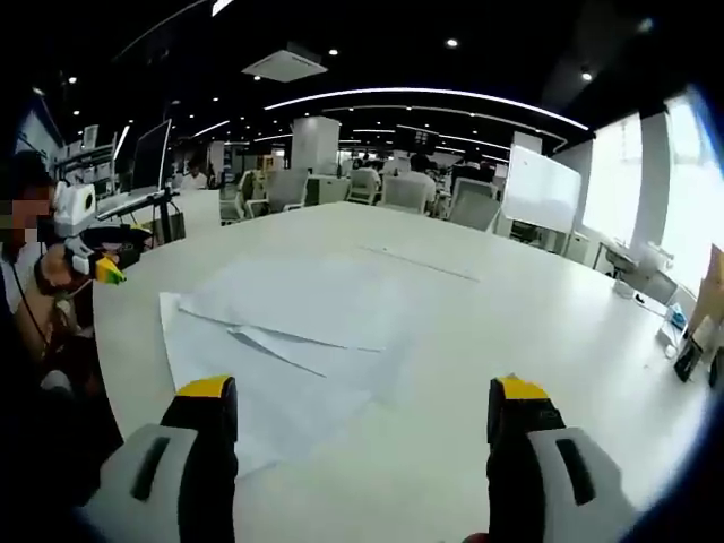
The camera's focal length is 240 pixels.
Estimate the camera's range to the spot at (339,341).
26.8 cm
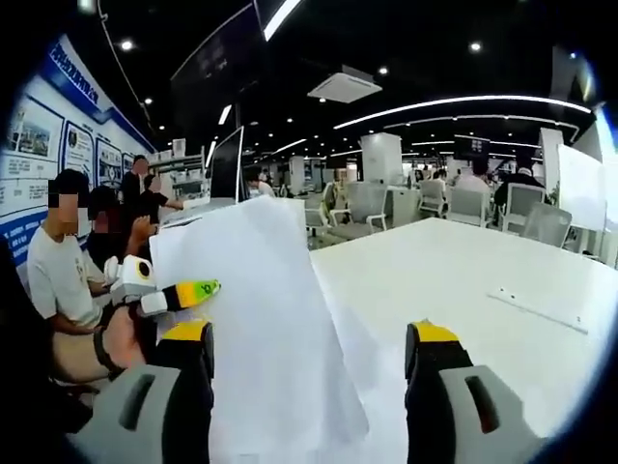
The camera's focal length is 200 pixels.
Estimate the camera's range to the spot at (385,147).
501.1 cm
